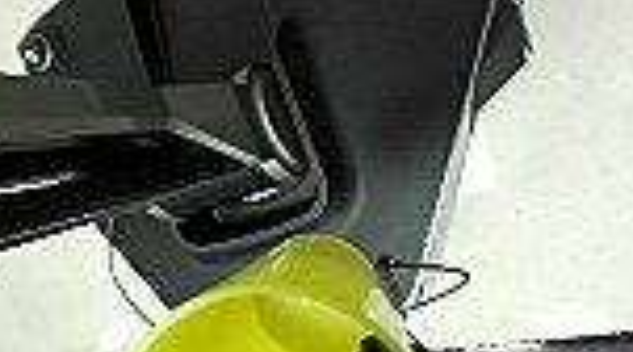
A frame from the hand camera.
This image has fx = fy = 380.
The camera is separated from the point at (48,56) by 57.3 cm.
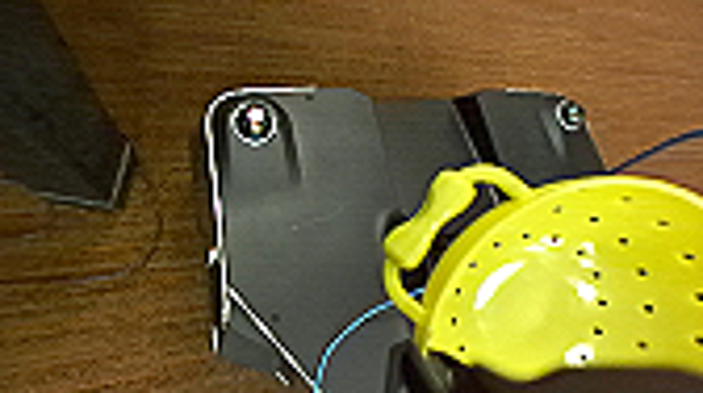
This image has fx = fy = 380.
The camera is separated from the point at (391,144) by 58.3 cm.
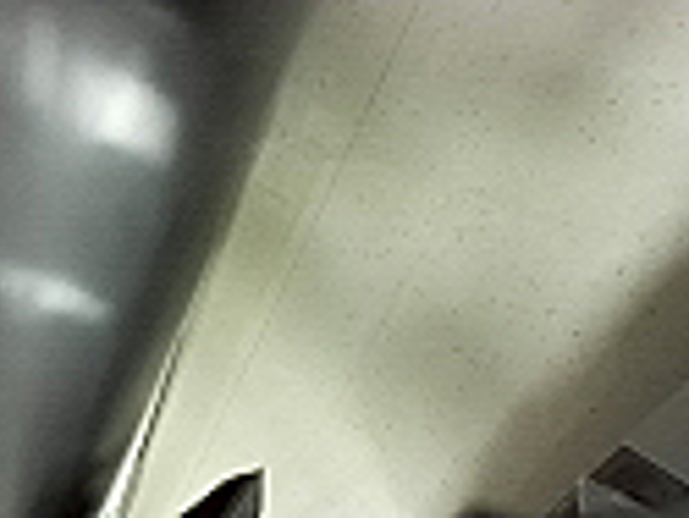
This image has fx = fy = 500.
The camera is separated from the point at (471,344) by 68.0 cm.
